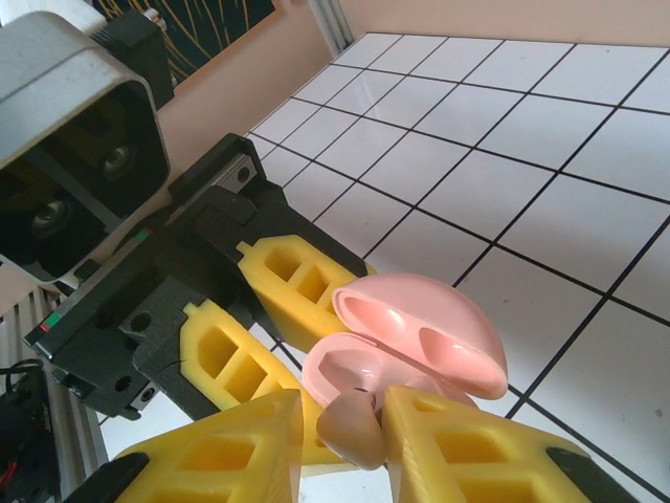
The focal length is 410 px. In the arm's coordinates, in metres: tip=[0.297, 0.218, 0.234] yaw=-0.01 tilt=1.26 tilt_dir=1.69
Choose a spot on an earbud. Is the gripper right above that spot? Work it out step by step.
Earbud: pixel (351, 424)
Going straight down, the gripper lands at: (343, 408)
Error right in the image ~ 0.002 m
Error up in the image ~ -0.005 m
Image right, in the arm's axes = (cos(yaw), sin(yaw)) = (cos(-0.01), sin(-0.01)) = (1.000, -0.010)
Image up, in the arm's axes = (-sin(yaw), cos(yaw)) = (0.010, 1.000)
Move = error right * image right + error up * image up = 0.002 * (1.000, -0.010) + (-0.005) * (0.010, 1.000) = (0.002, -0.005) m
New position = tip + move = (0.297, 0.218) + (0.002, -0.005) = (0.299, 0.213) m
Distance to move = sqrt(0.002**2 + (-0.005)**2) = 0.005 m
Lined up (within 0.02 m)? 0.005 < 0.02, so yes
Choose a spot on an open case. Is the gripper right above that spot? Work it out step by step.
Open case: pixel (419, 335)
Going straight down, the gripper lands at: (343, 408)
Error right in the image ~ 0.019 m
Error up in the image ~ 0.017 m
Image right, in the arm's axes = (cos(yaw), sin(yaw)) = (cos(-0.01), sin(-0.01)) = (1.000, -0.010)
Image up, in the arm's axes = (-sin(yaw), cos(yaw)) = (0.010, 1.000)
Move = error right * image right + error up * image up = 0.019 * (1.000, -0.010) + 0.017 * (0.010, 1.000) = (0.019, 0.017) m
New position = tip + move = (0.297, 0.218) + (0.019, 0.017) = (0.316, 0.235) m
Distance to move = sqrt(0.019**2 + 0.017**2) = 0.025 m
Lined up (within 0.02 m)? 0.025 >= 0.02, so no
